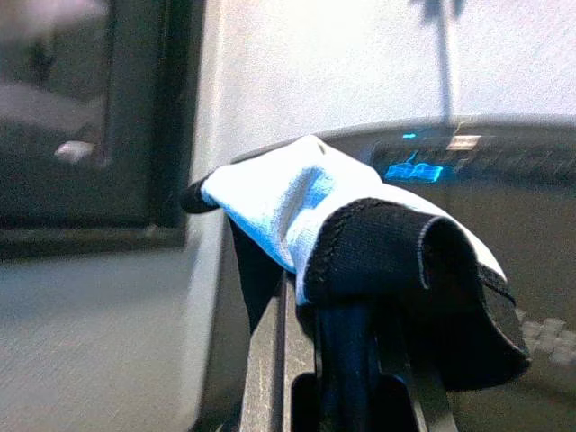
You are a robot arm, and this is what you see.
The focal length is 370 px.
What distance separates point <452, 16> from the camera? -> Roughly 47.1 cm
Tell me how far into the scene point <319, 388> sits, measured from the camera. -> Roughly 6.8 cm
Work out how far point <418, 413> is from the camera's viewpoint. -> Roughly 6.1 cm
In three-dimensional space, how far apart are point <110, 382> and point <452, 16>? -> Roughly 64.5 cm
